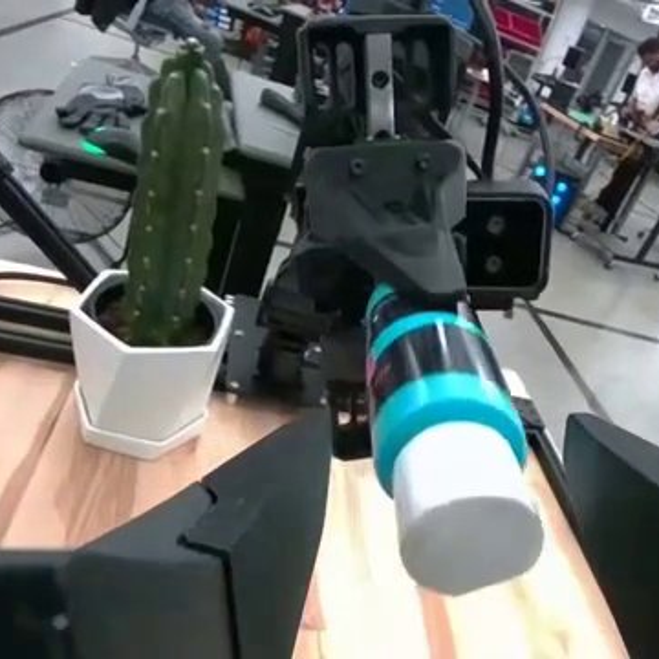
Split the photo with one vertical cut so the cactus and the white cap @ x=469, y=518 land in different parts: is the white cap @ x=469, y=518 in the right or left part?
A) left B) right
B)
If a torch held at the camera lights two identical objects, which ends up lit more strongly, the white cap @ x=469, y=518 or the cactus?
A) the white cap B) the cactus
A)
Which word wrongly describes where the cactus is relative to the black-and-teal cylinder @ x=436, y=383, left or right?
A) right B) left
A)
Between saying the black-and-teal cylinder @ x=436, y=383 is on the photo's right and saying it is on the photo's left, which is accurate, the second or the first?
A) the first B) the second
A)
Using a heat-style depth colormap where near is light and far is dark, would the white cap @ x=469, y=518 or the cactus be the darker patch? Pick the white cap @ x=469, y=518 or the cactus.
A) the cactus B) the white cap
A)
